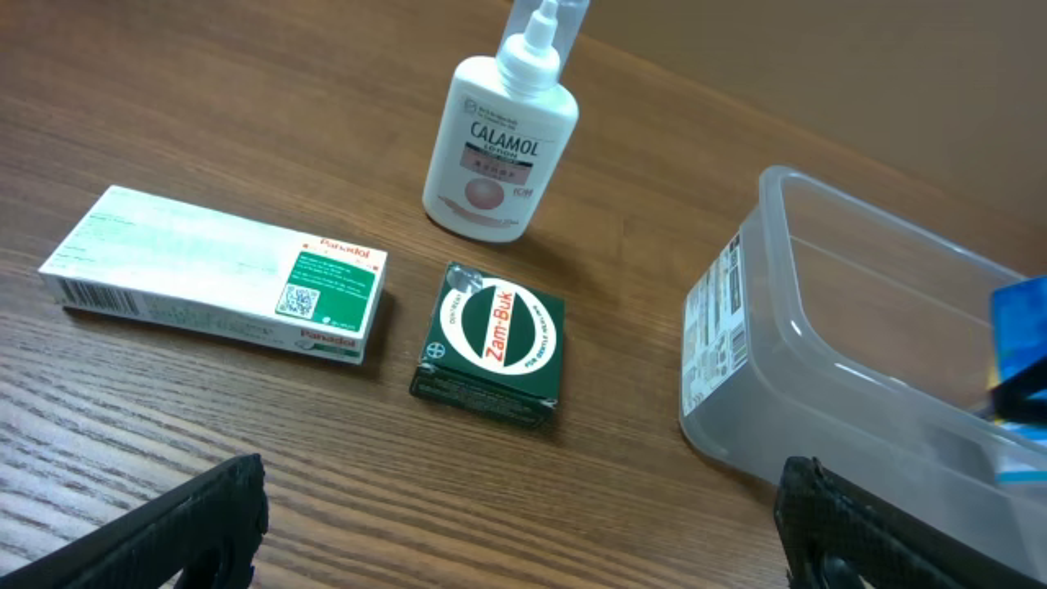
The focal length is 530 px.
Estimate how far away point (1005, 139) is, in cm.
56.7
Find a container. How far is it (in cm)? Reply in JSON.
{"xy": [838, 368], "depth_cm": 17.7}
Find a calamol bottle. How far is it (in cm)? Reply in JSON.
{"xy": [511, 112], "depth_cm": 24.3}
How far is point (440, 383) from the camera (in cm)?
22.7
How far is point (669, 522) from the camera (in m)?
0.238
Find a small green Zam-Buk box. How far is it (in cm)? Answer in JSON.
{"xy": [493, 352], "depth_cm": 23.2}
